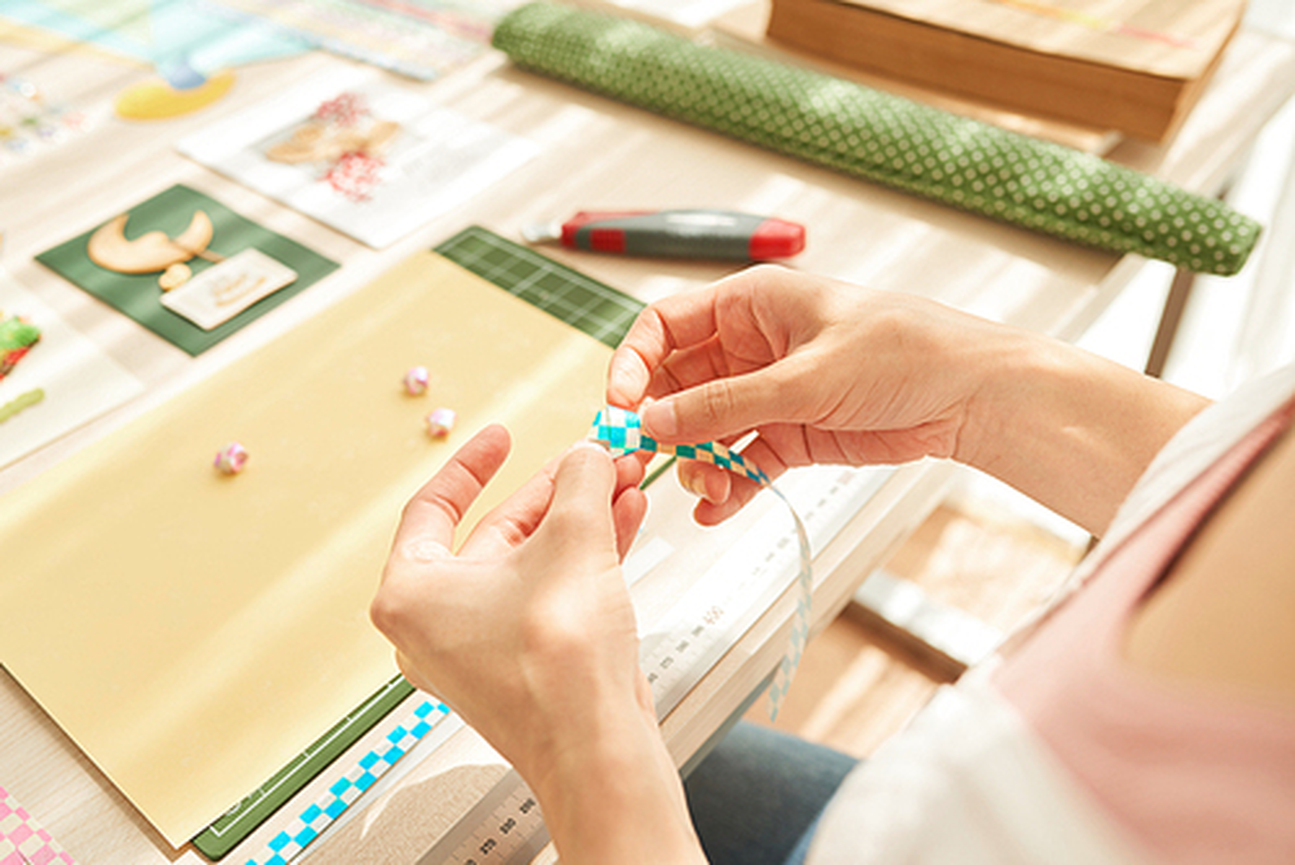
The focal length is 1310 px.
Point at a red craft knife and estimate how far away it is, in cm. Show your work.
Position in the image: (677, 234)
Edge pixels: (521, 231), (804, 239)
Span in the image = √((804 - 521)² + (239 - 231)²) = 283 px
True span ≈ 16.0 cm
Distance = focal length · true span / span in the image = 1310 · 16.0 / 283 = 74.1 cm
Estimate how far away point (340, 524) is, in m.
0.610
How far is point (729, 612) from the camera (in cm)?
58.8
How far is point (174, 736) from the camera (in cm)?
53.7
